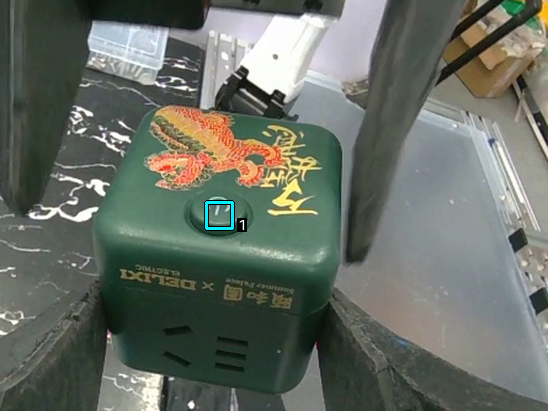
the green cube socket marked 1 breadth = 5 centimeters.
